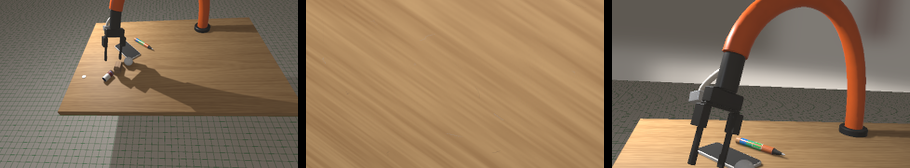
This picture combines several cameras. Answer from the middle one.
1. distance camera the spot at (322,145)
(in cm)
It's roughly 21.8cm from the lens.
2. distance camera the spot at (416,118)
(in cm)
It's roughly 18.0cm from the lens.
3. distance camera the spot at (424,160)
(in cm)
It's roughly 18.8cm from the lens.
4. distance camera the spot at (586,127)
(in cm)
It's roughly 14.2cm from the lens.
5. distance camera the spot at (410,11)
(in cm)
It's roughly 16.0cm from the lens.
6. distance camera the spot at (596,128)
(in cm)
It's roughly 14.0cm from the lens.
